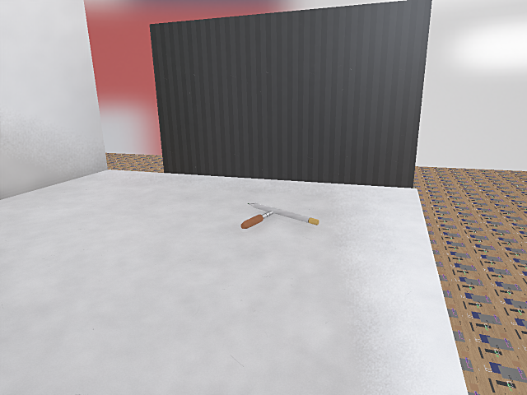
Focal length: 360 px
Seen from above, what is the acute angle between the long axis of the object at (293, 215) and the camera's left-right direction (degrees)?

43°

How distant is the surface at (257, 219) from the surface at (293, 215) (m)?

0.06 m

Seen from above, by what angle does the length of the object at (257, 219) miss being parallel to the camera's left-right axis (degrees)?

54°

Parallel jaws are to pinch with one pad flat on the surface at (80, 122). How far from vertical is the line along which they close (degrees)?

90°

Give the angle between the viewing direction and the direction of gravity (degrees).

74°

